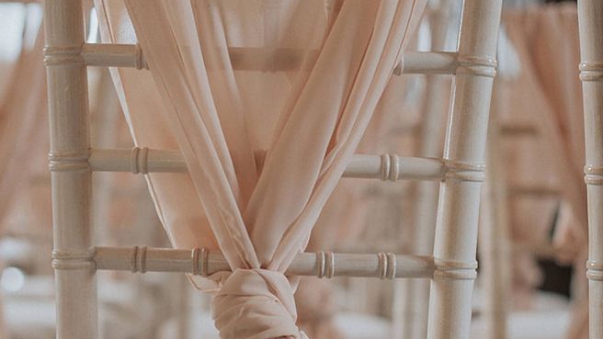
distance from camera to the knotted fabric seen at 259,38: 1.23 metres
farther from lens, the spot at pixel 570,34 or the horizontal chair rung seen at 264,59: The spot at pixel 570,34
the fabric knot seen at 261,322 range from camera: 1.18 metres
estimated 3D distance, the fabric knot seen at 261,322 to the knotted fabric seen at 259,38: 0.23 metres
